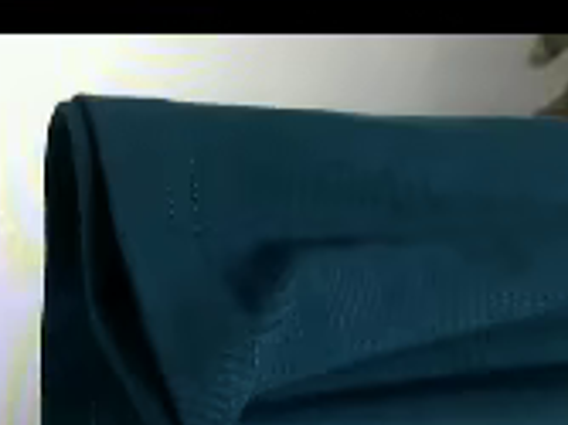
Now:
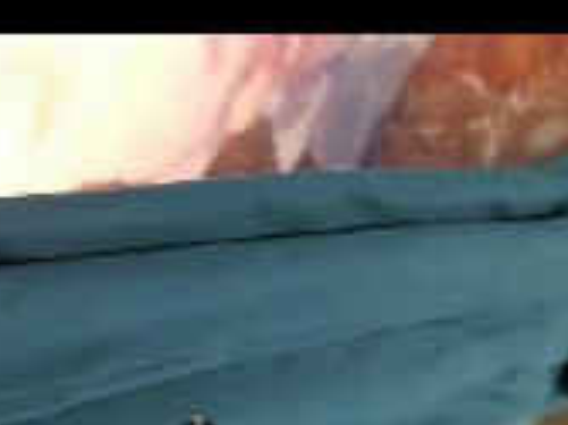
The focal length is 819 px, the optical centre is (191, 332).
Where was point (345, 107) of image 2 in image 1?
out of view
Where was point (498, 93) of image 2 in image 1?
out of view
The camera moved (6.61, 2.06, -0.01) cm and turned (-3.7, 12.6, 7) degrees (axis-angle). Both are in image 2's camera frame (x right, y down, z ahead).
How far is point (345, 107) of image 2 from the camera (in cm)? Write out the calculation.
Match in image 1: out of view, so can't triangulate
Estimated depth ≈ 31.1 cm
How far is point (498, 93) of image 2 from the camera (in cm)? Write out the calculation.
Match in image 1: out of view, so can't triangulate
Estimated depth ≈ 35.0 cm
